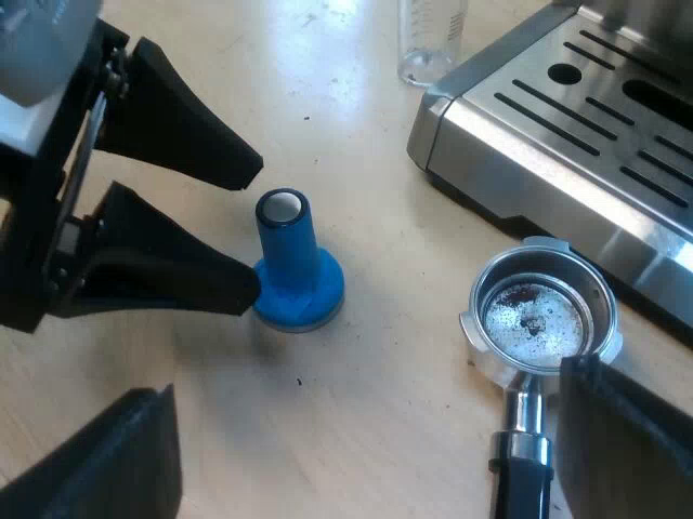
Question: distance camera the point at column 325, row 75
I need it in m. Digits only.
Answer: 0.464

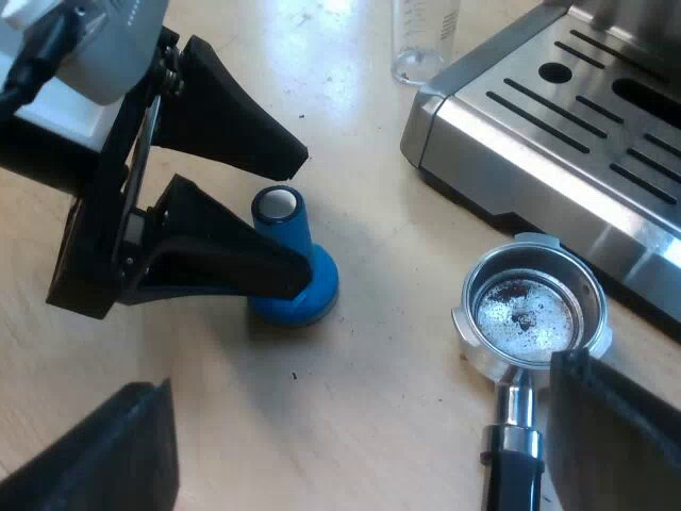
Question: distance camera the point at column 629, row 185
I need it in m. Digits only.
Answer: 0.320

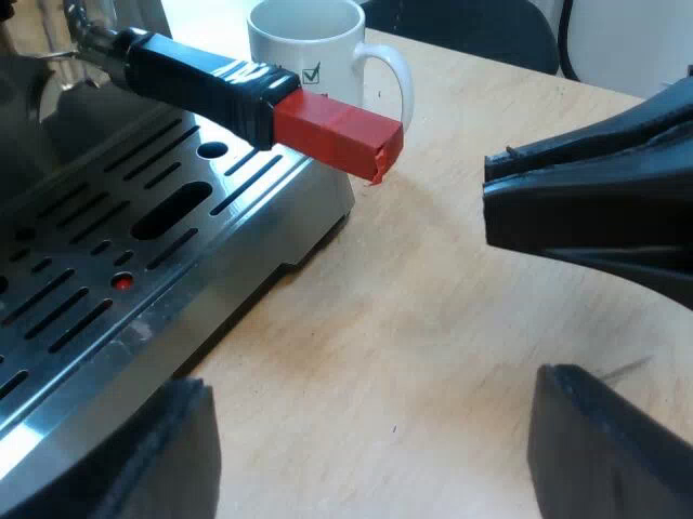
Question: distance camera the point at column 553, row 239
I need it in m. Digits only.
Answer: 0.204

